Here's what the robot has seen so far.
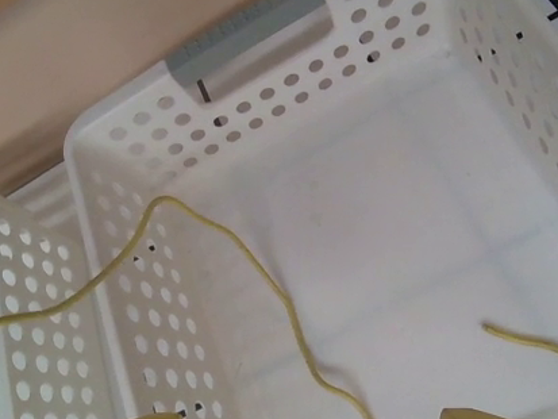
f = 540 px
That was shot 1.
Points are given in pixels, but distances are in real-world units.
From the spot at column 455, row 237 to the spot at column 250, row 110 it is 13 centimetres.
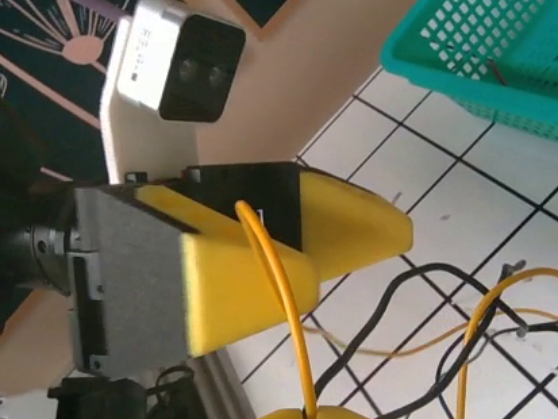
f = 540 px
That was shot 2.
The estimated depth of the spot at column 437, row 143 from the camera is 52 centimetres.
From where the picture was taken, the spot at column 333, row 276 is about 26 centimetres away.
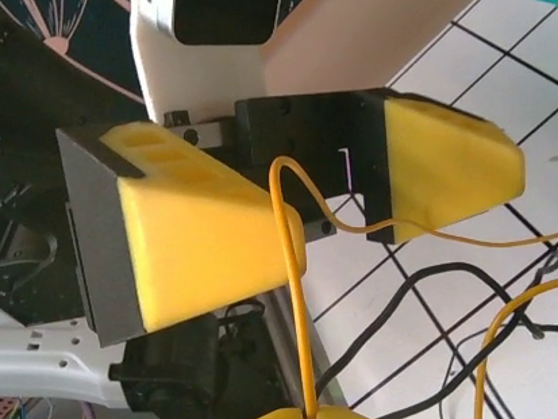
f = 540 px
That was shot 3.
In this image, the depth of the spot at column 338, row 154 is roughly 22 centimetres.
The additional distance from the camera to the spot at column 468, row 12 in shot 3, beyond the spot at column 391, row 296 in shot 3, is 13 centimetres.
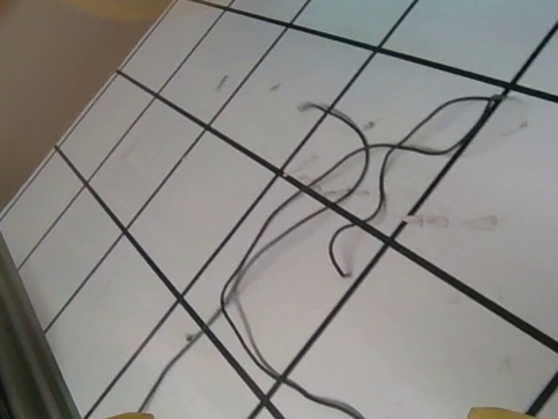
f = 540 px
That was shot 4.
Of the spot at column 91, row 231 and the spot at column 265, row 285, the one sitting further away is the spot at column 91, row 231.
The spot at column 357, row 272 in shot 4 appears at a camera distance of 27 centimetres.
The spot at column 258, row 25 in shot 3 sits 19 centimetres from the camera.
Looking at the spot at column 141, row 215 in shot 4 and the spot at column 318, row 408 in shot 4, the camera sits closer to the spot at column 318, row 408 in shot 4.
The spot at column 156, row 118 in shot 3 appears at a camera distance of 20 centimetres.
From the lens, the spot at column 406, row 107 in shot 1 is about 29 centimetres away.
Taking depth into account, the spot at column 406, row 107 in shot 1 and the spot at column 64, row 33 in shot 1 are 20 centimetres apart.
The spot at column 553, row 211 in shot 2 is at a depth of 40 centimetres.
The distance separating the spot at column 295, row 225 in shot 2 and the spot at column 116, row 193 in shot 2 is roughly 12 centimetres.
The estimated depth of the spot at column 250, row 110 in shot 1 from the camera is 29 centimetres.
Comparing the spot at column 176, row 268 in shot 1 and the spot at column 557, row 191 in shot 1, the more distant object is the spot at column 176, row 268 in shot 1.
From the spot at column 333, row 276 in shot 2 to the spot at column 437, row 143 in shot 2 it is 31 centimetres.
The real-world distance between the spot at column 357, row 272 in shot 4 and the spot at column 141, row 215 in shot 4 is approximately 20 centimetres.
